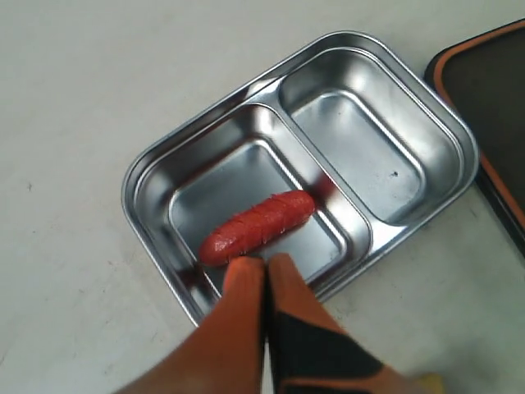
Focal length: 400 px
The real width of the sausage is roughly 3.0 centimeters.
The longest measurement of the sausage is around 9.8 centimeters.
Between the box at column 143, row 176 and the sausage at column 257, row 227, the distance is 8.8 centimeters.
